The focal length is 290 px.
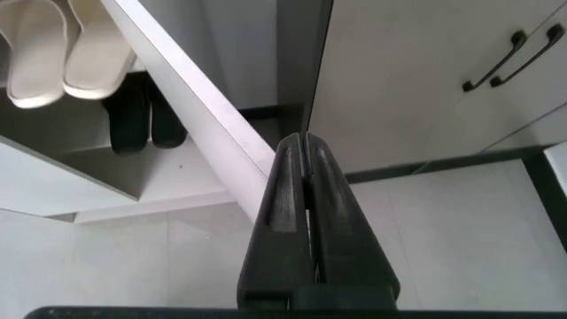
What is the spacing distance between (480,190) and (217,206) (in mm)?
917

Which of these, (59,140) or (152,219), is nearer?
(59,140)

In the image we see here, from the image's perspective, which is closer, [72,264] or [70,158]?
[70,158]

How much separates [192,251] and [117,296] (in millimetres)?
264

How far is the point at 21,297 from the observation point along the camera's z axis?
0.88 metres

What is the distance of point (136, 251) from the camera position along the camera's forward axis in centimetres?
91.1

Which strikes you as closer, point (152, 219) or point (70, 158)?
point (70, 158)

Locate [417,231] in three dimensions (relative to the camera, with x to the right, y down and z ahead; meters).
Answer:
(0.464, 0.248, 0.975)

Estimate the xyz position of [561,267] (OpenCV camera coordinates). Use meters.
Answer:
(0.940, 0.364, 0.962)

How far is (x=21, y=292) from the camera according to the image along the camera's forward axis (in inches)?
34.69

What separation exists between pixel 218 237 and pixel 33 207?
0.48 meters

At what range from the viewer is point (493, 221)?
0.99 m

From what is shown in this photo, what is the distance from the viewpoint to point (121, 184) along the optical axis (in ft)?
2.74

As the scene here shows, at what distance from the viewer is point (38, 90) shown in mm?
399

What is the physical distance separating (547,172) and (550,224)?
182 millimetres

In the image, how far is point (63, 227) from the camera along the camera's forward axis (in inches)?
37.04

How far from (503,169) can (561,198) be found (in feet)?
0.60

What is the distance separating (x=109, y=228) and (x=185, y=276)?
0.969 feet

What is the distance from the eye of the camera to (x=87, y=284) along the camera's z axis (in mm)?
891

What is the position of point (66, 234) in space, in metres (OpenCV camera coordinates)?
(-0.690, 0.245, 0.933)

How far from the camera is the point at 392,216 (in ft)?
3.22
